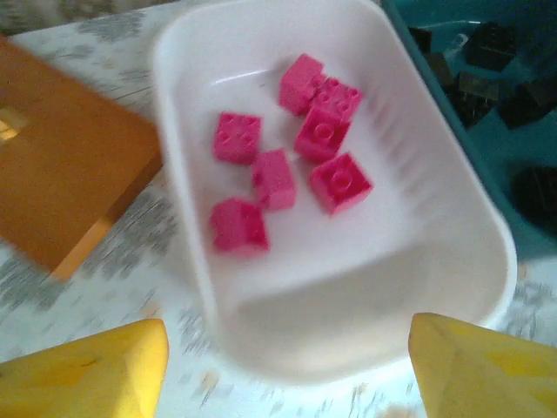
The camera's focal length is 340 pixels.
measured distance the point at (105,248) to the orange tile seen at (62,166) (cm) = 6.4
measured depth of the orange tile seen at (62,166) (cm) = 22.9
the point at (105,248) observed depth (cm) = 22.8
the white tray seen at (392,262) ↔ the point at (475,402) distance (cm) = 17.4
